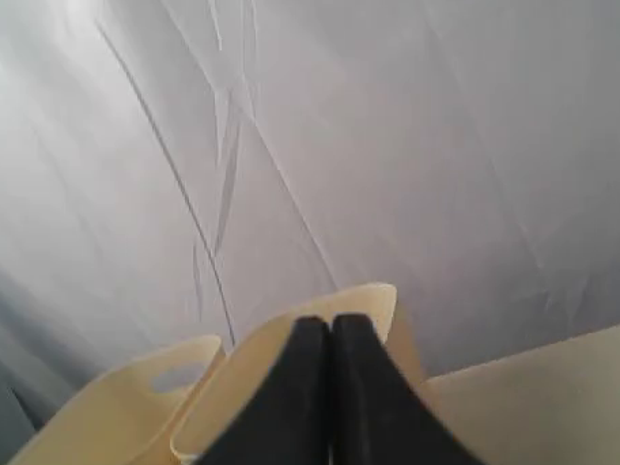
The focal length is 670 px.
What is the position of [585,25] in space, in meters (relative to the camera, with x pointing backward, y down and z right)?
(-0.707, -0.225, 0.298)

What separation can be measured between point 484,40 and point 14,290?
789 millimetres

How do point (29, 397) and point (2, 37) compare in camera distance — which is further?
point (29, 397)

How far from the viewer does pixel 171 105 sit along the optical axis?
2.865 ft

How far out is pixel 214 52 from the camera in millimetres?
830

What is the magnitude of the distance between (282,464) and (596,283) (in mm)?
818

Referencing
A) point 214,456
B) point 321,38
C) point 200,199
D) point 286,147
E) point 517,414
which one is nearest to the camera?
point 214,456

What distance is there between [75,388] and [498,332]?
69.0 cm

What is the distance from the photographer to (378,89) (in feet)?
2.58

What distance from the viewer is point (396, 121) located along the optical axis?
2.611 ft

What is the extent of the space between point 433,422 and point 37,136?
95.8 centimetres

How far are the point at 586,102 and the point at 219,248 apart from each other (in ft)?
1.67

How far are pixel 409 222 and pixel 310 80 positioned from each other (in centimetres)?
21.6

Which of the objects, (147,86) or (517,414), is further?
(147,86)

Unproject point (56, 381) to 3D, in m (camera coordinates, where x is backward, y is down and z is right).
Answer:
(-1.147, 0.243, -0.417)

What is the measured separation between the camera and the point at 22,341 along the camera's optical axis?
1.11 metres

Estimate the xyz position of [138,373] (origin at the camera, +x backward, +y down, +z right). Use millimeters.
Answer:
(-809, 164, -201)

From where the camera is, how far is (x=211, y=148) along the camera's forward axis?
0.88m

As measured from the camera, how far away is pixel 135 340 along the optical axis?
103.7 cm

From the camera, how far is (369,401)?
8.7cm

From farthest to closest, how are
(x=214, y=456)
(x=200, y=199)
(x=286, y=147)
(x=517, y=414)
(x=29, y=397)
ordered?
1. (x=29, y=397)
2. (x=200, y=199)
3. (x=286, y=147)
4. (x=517, y=414)
5. (x=214, y=456)

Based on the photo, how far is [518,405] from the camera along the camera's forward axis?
65.5cm

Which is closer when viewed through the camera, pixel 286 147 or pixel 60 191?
pixel 286 147
